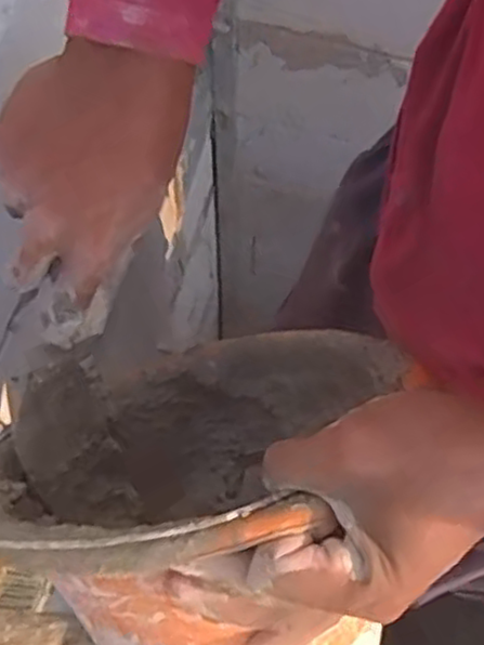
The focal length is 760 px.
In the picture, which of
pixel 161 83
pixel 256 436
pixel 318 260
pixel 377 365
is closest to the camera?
pixel 161 83

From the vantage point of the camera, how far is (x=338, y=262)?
0.662 meters

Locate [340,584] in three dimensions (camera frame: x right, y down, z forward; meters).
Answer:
(0.037, 0.100, 0.291)

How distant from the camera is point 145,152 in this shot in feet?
1.172

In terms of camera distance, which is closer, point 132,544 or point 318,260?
point 132,544

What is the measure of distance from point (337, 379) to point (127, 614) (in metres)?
0.197

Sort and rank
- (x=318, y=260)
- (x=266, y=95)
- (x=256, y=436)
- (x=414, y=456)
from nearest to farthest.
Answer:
(x=414, y=456) < (x=256, y=436) < (x=318, y=260) < (x=266, y=95)

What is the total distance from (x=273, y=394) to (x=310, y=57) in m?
0.631

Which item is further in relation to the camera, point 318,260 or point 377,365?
point 318,260

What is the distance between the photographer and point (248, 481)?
1.704 feet

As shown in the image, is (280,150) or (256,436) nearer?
(256,436)

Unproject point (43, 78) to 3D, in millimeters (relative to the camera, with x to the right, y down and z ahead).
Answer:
(-93, -115, 357)

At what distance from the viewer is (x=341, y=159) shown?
1.228 m

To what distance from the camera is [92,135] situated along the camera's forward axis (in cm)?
35.0

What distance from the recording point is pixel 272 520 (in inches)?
12.06

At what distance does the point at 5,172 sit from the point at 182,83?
0.308ft

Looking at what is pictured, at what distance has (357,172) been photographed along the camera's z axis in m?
0.630

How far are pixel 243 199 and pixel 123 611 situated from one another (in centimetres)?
127.0

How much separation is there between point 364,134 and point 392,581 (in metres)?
0.941

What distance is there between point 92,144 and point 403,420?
0.610ft

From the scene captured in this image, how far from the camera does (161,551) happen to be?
305mm

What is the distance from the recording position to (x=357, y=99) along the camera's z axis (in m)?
1.074

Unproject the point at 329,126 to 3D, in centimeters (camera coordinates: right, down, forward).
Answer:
(13.4, -30.0, 116.8)
